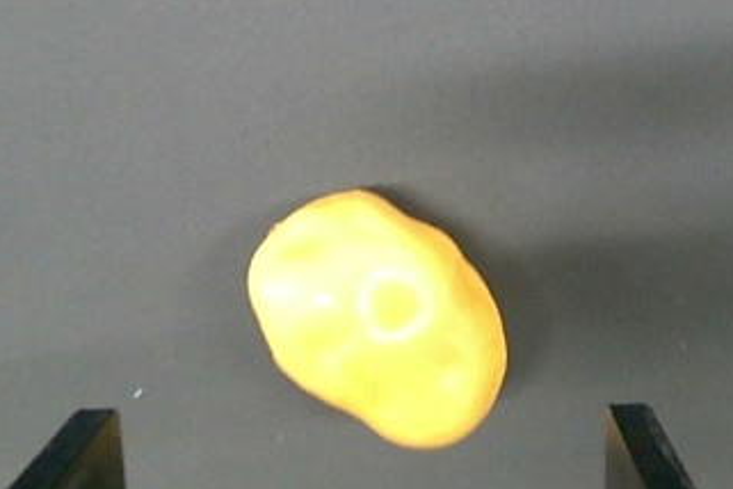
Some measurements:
the potato forward distance from tips along the tool axis (cm):
11.2
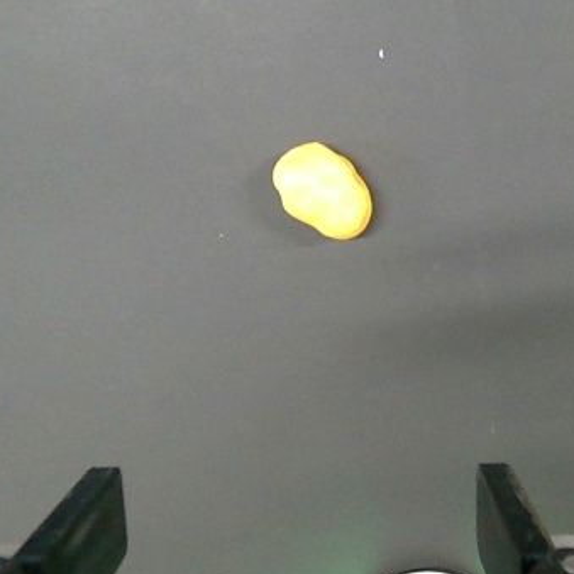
the potato forward distance from tips along the tool axis (cm):
39.8
